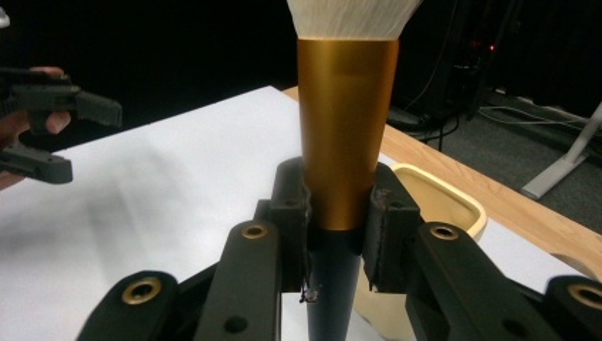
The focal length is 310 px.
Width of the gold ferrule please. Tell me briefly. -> The gold ferrule: about 20 mm.
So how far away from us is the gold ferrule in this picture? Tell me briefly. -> Roughly 65 mm.
